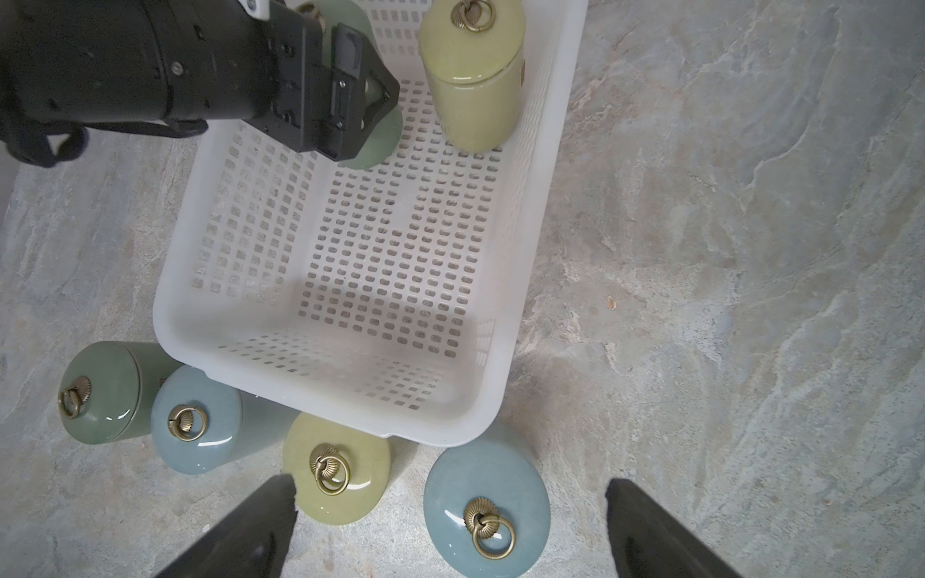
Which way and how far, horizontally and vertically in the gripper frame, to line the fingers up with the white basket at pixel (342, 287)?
To line the gripper up with the white basket at pixel (342, 287) in its own frame, it should move 11.3 centimetres left and 4.8 centimetres down.

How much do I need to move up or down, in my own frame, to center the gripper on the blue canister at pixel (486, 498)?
The up/down move of the end effector in its own frame that lines it up with the blue canister at pixel (486, 498) is 10.0 centimetres down.

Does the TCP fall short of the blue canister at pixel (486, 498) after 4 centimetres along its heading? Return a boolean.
True

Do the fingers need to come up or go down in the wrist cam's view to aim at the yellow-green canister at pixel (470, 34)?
Seen from the hand camera, aiming at the yellow-green canister at pixel (470, 34) calls for a shift up.

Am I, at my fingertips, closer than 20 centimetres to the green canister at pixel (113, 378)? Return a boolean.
False

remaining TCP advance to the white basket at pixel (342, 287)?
Depth-wise, along the approach, the white basket lies in front of the fingers by 24.4 centimetres.

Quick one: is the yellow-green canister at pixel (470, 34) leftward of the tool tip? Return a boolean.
False

